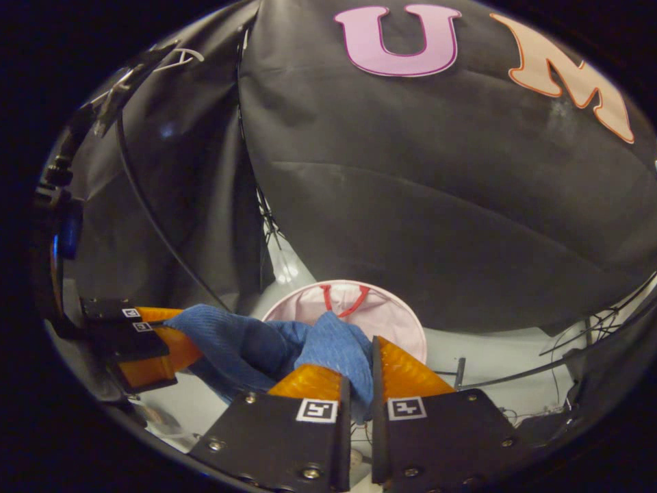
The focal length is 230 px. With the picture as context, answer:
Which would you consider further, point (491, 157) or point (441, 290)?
point (441, 290)

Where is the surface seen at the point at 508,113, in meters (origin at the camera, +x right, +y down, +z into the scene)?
(0.322, -0.296, 0.225)

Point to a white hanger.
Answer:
(196,55)

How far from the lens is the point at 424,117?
0.343 metres

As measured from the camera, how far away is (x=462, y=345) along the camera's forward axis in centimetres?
66.5

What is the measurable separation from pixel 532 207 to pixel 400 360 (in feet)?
1.553

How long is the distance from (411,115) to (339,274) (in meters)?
0.632

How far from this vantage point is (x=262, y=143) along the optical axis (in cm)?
58.7

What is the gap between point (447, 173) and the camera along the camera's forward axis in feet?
1.277

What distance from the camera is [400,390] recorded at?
0.246 ft

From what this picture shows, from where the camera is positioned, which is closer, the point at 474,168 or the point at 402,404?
the point at 402,404

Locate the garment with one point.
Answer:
[241, 349]

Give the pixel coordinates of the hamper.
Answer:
[399, 322]

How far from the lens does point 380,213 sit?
54.7 centimetres

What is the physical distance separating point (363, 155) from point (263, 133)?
1.083ft

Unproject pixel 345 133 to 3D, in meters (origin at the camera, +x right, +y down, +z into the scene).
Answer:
(0.030, -0.309, 0.459)

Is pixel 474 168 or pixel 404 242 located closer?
pixel 474 168

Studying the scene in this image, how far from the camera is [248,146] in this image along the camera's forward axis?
0.618m

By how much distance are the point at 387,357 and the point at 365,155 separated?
48.4cm

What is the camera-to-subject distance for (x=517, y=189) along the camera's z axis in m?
0.309
